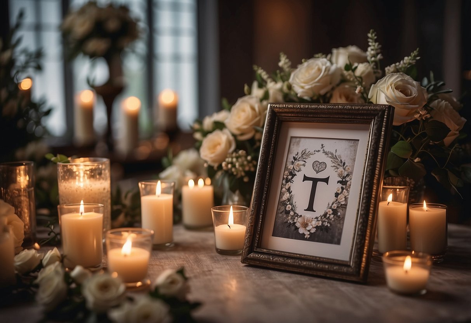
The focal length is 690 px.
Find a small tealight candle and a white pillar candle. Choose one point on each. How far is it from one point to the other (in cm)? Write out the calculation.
Small tealight candle: at (129, 254), depth ≈ 92.5 cm
White pillar candle: at (82, 238), depth ≈ 97.7 cm
Offset in the image plane ≈ 7.6 cm
Depth offset = 97.7 − 92.5 = 5.2 cm
Straight-line distance = √(offset in the image plane² + depth offset²) = √(7.6² + 5.2²) = 9.2 cm
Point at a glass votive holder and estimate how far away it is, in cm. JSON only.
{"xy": [393, 214], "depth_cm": 104.5}
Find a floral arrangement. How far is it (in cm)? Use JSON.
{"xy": [341, 84], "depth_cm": 113.6}
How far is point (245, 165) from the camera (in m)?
1.182
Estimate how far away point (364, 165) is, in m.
0.979
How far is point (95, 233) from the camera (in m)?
0.986
